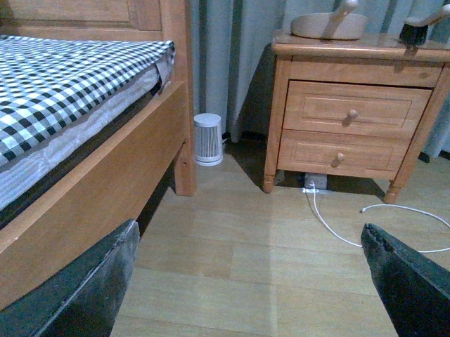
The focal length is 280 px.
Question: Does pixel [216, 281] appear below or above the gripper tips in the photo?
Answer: below

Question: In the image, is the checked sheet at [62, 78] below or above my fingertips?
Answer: above

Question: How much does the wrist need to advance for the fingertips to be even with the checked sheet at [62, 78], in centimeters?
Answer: 30.4 centimeters

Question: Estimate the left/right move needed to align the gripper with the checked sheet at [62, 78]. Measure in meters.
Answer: left: 0.222 meters

